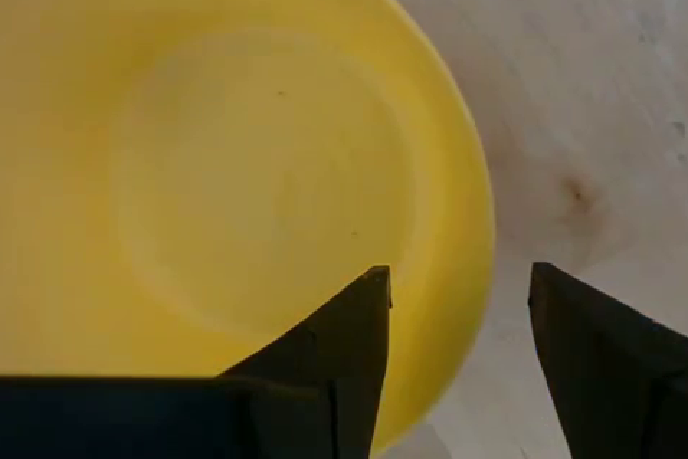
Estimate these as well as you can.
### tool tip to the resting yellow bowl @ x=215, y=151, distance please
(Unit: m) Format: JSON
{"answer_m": 0.077}

